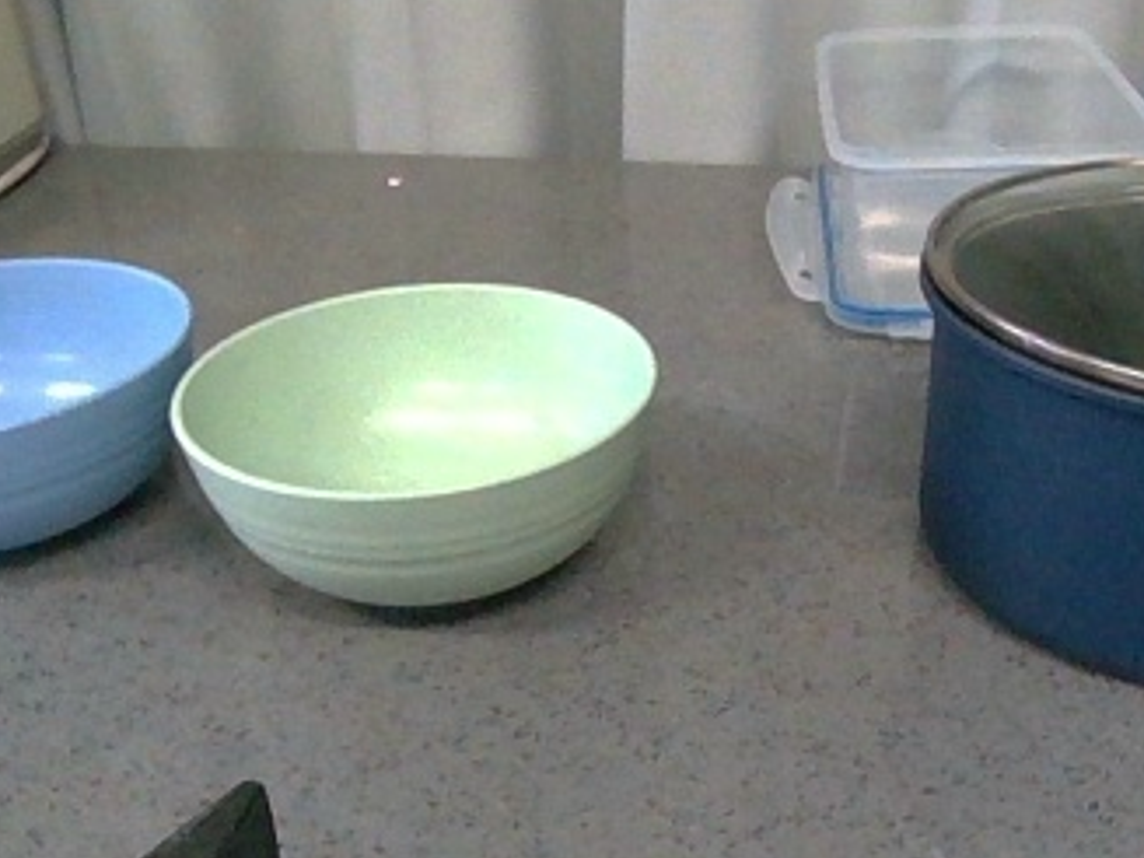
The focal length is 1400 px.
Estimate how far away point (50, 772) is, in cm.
32.8
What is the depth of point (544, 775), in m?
0.328
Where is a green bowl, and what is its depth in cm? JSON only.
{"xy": [421, 443], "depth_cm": 43.9}
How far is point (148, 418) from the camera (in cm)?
40.1
